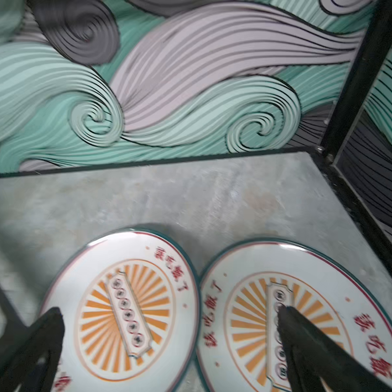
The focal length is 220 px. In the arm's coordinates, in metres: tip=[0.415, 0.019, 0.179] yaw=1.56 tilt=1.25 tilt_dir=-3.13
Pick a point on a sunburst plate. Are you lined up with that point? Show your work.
Sunburst plate: pixel (121, 315)
Spot straight below the gripper: (180, 379)
Error right in the picture ≈ -0.070 m
Error up in the picture ≈ 0.060 m
Picture right, in the arm's axes = (cos(yaw), sin(yaw)) = (cos(1.56), sin(1.56)) = (0.011, 1.000)
Picture up, in the arm's axes = (-sin(yaw), cos(yaw)) = (-1.000, 0.011)
Move = error right * picture right + error up * picture up = -0.070 * (0.011, 1.000) + 0.060 * (-1.000, 0.011) = (-0.061, -0.069) m
New position = tip + move = (0.415, 0.019) + (-0.061, -0.069) = (0.354, -0.050) m
Distance to move = sqrt((-0.061)^2 + (-0.069)^2) = 0.092 m
Lined up (within 0.02 m)? 0.092 >= 0.02, so no
